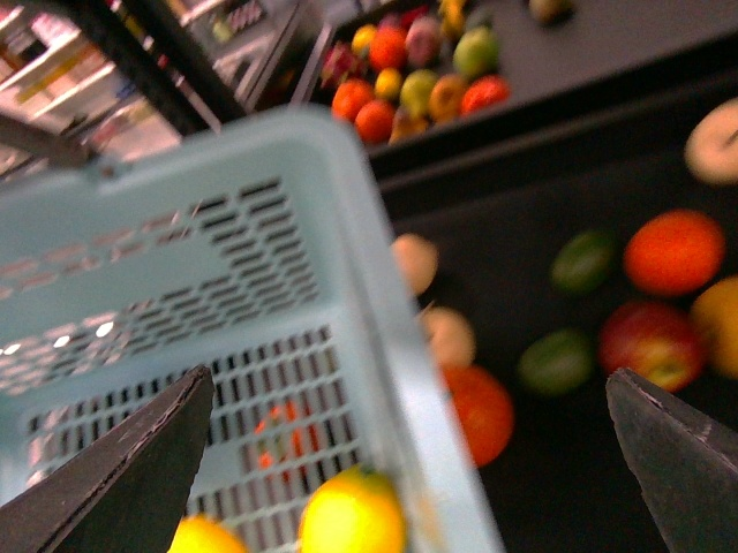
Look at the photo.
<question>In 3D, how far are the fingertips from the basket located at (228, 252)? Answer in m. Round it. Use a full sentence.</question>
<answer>The basket sits 0.22 meters from the gripper's fingertips.</answer>
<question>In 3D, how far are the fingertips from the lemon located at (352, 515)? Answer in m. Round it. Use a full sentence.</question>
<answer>The lemon located at (352, 515) sits 0.21 meters from the gripper's fingertips.</answer>
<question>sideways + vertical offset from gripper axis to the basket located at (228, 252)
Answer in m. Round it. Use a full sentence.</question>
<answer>The sideways and vertical offset from the gripper's axis to the basket located at (228, 252) is 0.10 meters left and 0.06 meters down.</answer>
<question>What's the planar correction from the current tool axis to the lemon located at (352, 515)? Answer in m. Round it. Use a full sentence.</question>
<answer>Aligning the claw with the lemon located at (352, 515) in the gripper's own frame takes 0.02 meters left and 0.19 meters down.</answer>
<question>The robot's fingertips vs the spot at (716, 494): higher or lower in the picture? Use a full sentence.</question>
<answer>The robot's fingertips are higher in the picture.</answer>
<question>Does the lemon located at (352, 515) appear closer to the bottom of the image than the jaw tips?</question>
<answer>Yes.</answer>
